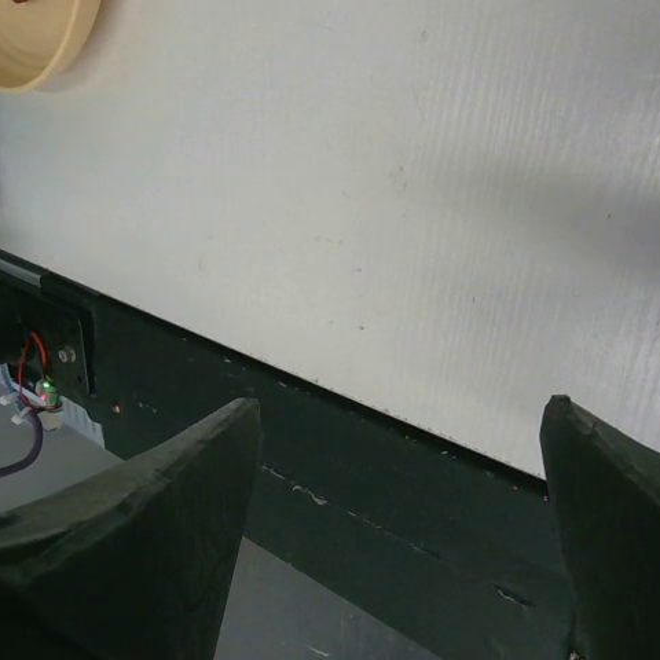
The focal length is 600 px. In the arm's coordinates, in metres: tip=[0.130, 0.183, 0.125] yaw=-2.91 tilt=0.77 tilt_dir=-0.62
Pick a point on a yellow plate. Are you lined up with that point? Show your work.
Yellow plate: pixel (10, 40)
Spot straight below the gripper: (553, 303)
Offset right in the picture ≈ -0.356 m
Offset up in the picture ≈ 0.122 m
Picture right, in the arm's axes = (cos(yaw), sin(yaw)) = (cos(-2.91), sin(-2.91)) = (-0.973, -0.230)
Picture up, in the arm's axes = (-sin(yaw), cos(yaw)) = (0.230, -0.973)
Move = offset right · picture right + offset up · picture up = -0.356 · (-0.973, -0.230) + 0.122 · (0.230, -0.973) = (0.374, -0.037) m
Target = tip + move = (0.130, 0.183) + (0.374, -0.037) = (0.504, 0.146) m
Length of the move = √(0.374² + (-0.037)²) = 0.376 m
Lined up (within 0.02 m)? 0.376 ≥ 0.02, so no
